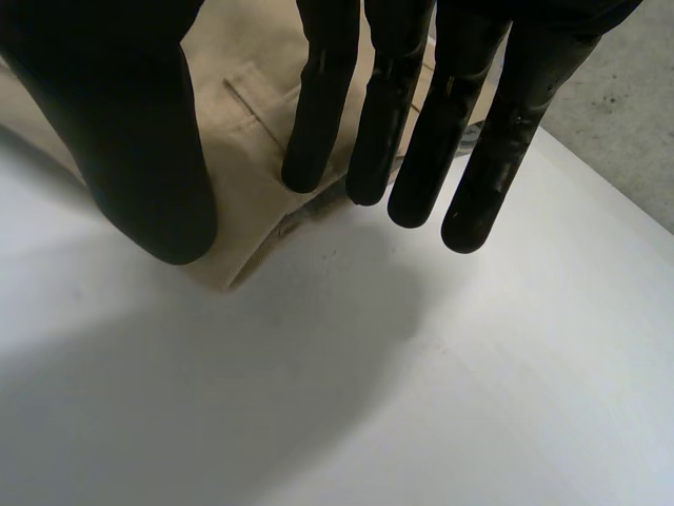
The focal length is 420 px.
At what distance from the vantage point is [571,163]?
54.4 cm

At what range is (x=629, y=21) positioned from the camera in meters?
0.515

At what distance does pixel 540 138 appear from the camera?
0.557m

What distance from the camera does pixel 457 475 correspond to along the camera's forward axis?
0.417 feet

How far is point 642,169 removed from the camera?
538mm

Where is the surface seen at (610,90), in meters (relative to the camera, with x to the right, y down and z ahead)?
(0.365, -0.210, 0.541)

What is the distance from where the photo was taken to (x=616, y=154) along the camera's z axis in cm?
55.3

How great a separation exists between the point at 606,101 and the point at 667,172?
11.9cm

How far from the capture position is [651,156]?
20.86 inches

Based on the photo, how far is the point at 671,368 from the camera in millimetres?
226

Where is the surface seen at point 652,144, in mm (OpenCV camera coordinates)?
(409, -134, 526)

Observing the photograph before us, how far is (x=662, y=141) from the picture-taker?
1.703 ft

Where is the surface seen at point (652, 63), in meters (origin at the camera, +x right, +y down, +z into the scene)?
(0.395, -0.230, 0.509)
